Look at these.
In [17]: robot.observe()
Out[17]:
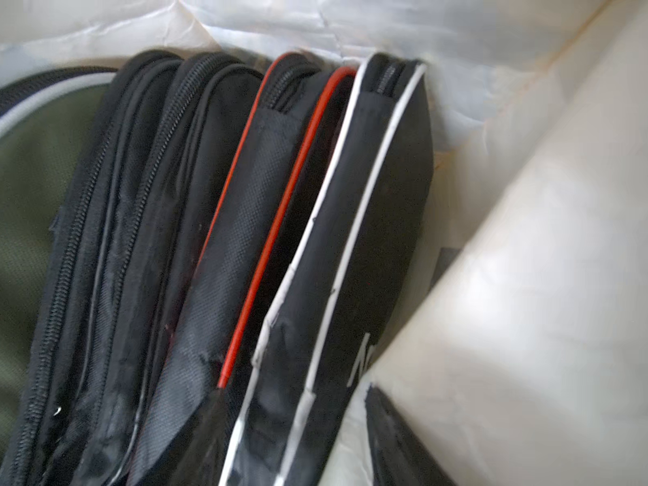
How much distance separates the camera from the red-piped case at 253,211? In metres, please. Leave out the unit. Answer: 0.106
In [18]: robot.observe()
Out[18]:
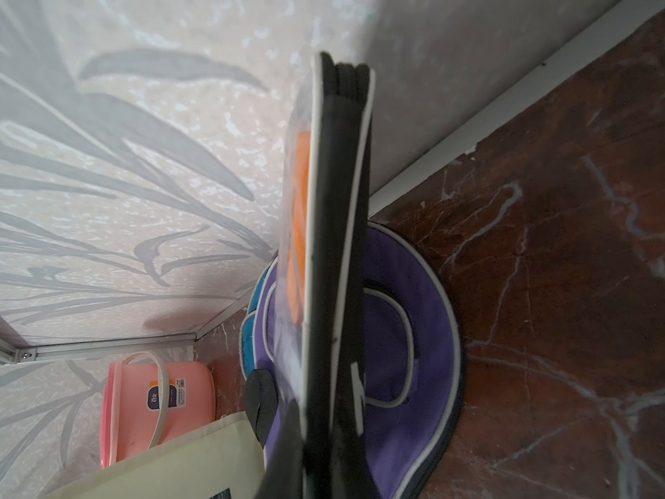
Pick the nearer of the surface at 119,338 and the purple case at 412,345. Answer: purple case at 412,345
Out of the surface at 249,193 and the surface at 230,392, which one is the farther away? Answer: surface at 230,392
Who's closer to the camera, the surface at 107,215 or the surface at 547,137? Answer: surface at 547,137
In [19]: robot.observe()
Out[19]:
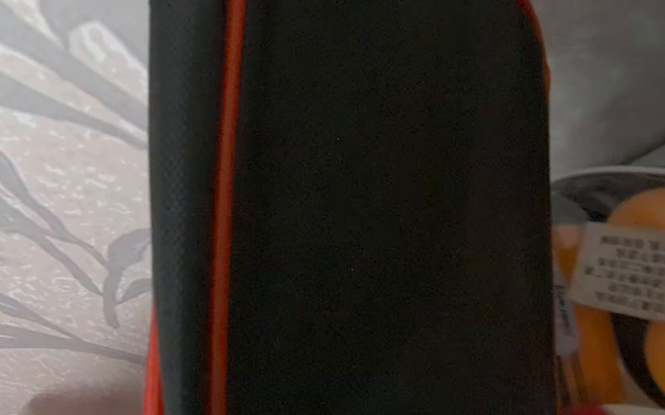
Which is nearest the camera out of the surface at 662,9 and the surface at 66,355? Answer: surface at 662,9
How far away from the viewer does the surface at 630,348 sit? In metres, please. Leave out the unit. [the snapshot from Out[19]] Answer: 0.226
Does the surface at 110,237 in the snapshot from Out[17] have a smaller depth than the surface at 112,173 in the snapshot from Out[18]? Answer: yes
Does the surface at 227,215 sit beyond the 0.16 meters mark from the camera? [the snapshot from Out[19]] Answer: no
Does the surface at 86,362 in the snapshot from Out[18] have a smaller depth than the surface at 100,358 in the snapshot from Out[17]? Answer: no
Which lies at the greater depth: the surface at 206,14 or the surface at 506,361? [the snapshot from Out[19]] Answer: surface at 506,361
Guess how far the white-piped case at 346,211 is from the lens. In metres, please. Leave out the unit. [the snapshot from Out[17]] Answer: 0.100
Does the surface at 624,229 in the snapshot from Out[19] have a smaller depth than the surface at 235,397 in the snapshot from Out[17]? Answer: no
